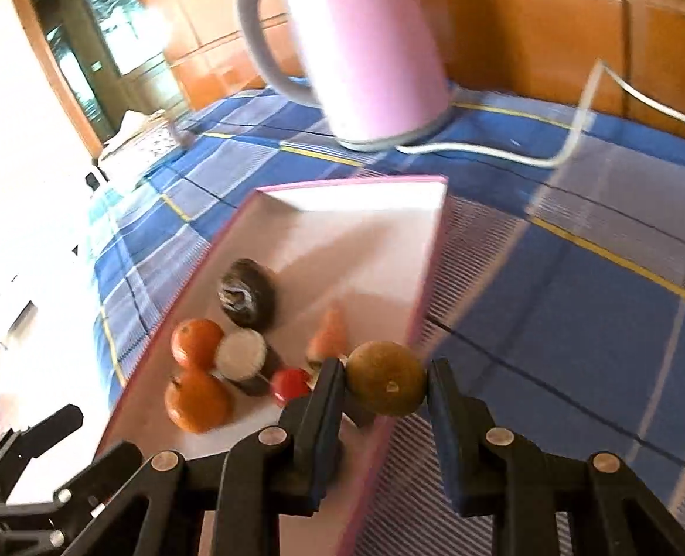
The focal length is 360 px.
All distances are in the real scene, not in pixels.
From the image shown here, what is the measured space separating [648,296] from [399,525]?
0.20 m

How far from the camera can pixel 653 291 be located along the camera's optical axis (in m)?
0.17

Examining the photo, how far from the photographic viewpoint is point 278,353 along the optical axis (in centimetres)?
23.2

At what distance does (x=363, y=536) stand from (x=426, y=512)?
1.34 inches

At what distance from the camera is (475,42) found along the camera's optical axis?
1.222 ft

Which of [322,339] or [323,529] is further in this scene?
[322,339]

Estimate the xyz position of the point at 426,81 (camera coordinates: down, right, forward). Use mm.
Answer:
(-198, 80, 317)

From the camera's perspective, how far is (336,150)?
15.74 inches

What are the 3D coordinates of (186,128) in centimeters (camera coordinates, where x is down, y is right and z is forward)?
(-37.5, -40.8, 80.6)

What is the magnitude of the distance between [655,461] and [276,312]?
0.26 metres

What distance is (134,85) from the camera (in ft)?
10.91

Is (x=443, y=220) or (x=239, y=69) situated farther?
(x=239, y=69)

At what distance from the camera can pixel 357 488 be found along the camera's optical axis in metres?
0.14

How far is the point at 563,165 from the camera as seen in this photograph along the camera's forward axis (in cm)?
26.2

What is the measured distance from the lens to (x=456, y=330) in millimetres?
203

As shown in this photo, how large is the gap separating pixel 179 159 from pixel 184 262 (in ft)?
1.29

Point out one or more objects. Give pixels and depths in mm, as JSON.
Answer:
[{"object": "small brown round fruit", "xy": [387, 378], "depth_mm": 108}]

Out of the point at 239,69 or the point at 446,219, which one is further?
the point at 239,69
